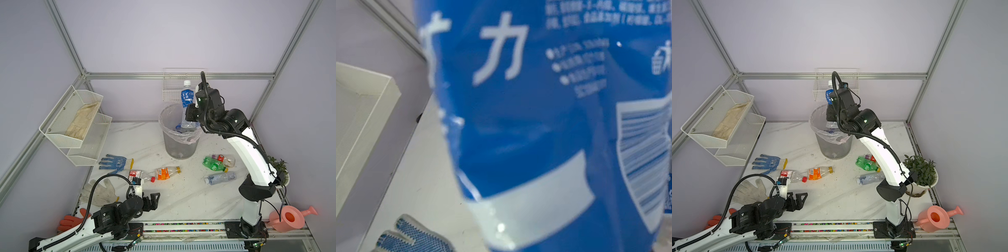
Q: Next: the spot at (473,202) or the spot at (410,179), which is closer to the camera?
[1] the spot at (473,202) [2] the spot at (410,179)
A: [1] the spot at (473,202)
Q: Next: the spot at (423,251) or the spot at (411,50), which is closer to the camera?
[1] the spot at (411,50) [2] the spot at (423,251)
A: [2] the spot at (423,251)
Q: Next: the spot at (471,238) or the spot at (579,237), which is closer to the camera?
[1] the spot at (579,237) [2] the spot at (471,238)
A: [1] the spot at (579,237)
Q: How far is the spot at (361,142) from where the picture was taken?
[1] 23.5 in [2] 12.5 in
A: [1] 23.5 in
